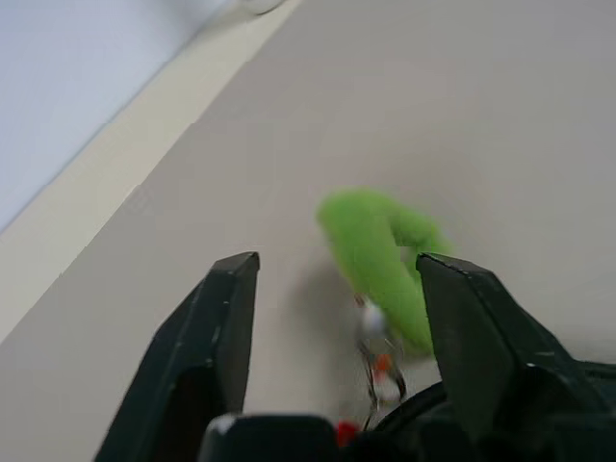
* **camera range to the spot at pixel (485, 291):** 7.3 cm.
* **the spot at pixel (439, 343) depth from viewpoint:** 8.9 cm.
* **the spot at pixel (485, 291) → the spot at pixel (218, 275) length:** 5.3 cm.
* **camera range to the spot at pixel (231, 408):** 7.0 cm.
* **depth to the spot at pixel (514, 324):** 6.6 cm.
